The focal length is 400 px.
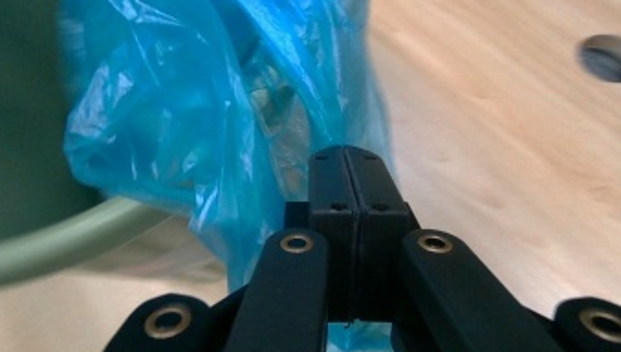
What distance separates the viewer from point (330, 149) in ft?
0.40

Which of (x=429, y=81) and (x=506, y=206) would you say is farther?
(x=429, y=81)

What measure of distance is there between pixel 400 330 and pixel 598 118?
31.7 cm

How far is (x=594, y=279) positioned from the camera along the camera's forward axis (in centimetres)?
26.3

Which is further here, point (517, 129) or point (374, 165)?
point (517, 129)

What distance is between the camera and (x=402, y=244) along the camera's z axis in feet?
0.24

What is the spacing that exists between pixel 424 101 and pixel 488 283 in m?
0.28

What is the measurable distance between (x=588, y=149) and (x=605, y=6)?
0.488ft

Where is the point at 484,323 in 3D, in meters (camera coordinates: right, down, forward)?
(0.023, 0.020, 0.054)

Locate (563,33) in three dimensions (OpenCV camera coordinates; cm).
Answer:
(21.7, -12.2, 34.1)

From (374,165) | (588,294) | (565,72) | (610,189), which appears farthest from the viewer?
(565,72)

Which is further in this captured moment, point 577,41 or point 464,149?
point 577,41

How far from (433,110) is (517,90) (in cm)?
7.1

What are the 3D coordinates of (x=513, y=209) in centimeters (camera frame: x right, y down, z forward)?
(14.4, 2.4, 28.5)

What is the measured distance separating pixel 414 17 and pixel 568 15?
133 millimetres

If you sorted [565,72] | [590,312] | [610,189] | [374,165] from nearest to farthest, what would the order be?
[590,312], [374,165], [610,189], [565,72]

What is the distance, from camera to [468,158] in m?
0.30

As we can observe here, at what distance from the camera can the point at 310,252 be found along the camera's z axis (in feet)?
0.23

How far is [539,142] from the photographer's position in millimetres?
304

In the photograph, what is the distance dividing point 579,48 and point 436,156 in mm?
163

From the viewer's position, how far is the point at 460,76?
0.33m

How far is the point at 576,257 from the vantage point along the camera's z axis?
0.884ft

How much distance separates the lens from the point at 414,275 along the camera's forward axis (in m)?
0.07
